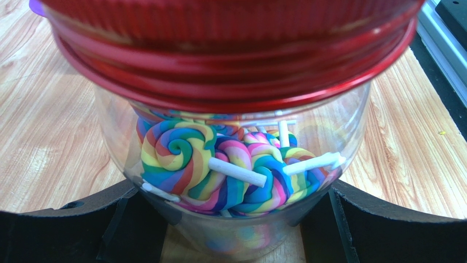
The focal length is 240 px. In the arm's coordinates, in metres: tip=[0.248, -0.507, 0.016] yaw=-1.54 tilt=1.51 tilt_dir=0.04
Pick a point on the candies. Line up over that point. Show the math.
Candies: at (181, 159)
Where the gripper would land: (235, 168)
Offset right in the picture ≈ -0.013 m
Offset up in the picture ≈ -0.038 m (as if seen from straight overhead; perspective puts the point's pixel above the landing spot)
Picture right, in the arm's axes = (cos(yaw), sin(yaw)) = (cos(-1.54), sin(-1.54)) = (0.031, -1.000)
Picture up, in the arm's axes = (-sin(yaw), cos(yaw)) = (1.000, 0.031)
Move = offset right × picture right + offset up × picture up = -0.013 × (0.031, -1.000) + (-0.038) × (1.000, 0.031) = (-0.038, 0.012) m
Target = tip + move = (0.248, -0.507) + (-0.038, 0.012) = (0.210, -0.495) m
Length of the move = √((-0.038)² + 0.012²) = 0.040 m
Lined up to begin with (within 0.02 m)? 0.040 ≥ 0.02, so no
